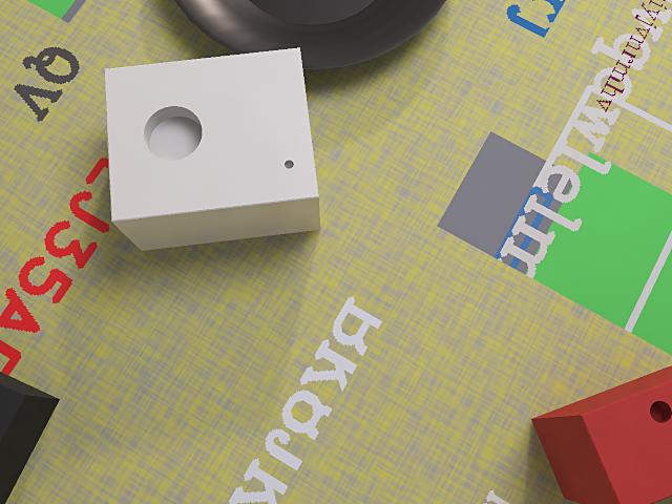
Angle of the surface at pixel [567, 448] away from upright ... 0 deg
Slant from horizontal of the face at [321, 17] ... 0 deg
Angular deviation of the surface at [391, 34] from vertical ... 62 deg
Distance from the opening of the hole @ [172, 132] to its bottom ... 1.1 centimeters
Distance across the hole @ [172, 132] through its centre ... 2.7 centimeters
